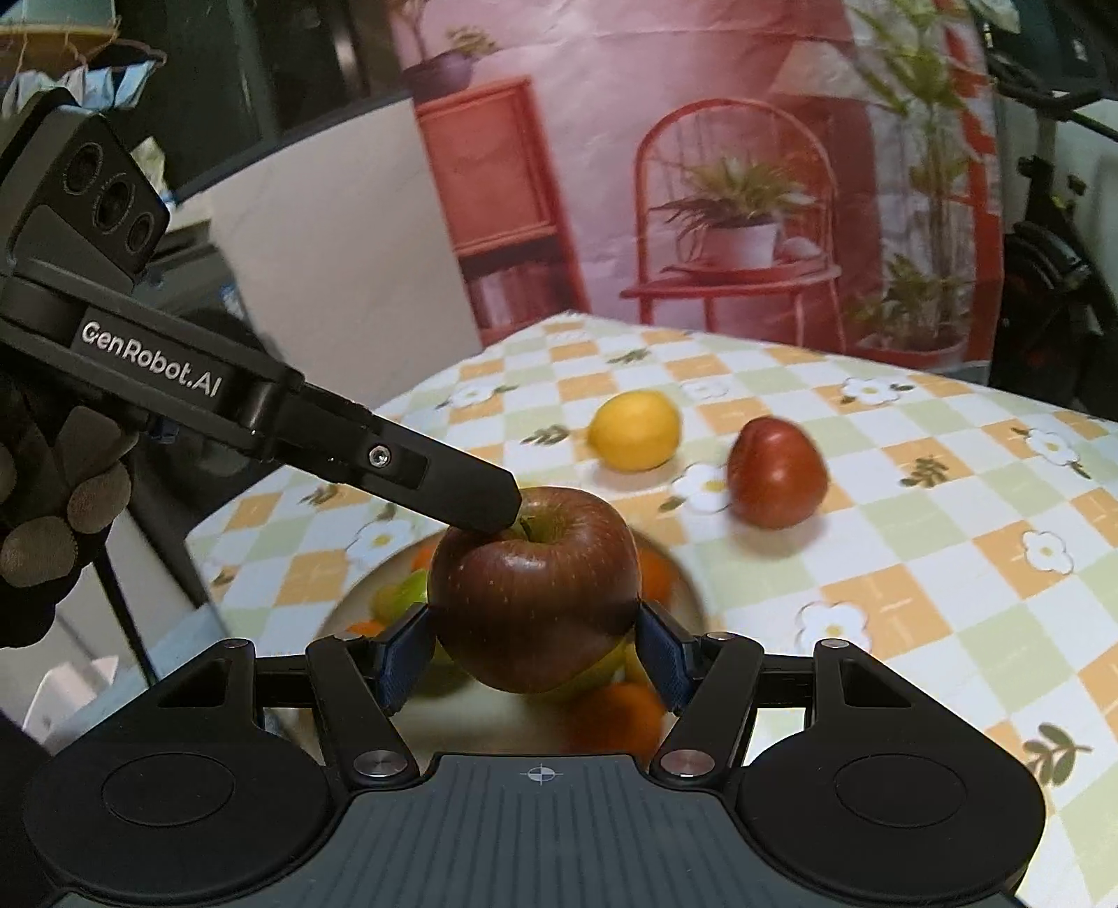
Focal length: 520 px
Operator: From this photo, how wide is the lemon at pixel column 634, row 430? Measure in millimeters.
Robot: 62mm
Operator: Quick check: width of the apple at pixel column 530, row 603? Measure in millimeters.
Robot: 57mm
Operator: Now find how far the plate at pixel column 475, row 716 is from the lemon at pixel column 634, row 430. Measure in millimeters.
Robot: 202mm
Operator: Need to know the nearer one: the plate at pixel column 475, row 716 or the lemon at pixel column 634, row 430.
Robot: the plate
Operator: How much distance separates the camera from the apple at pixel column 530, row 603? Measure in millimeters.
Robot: 118mm
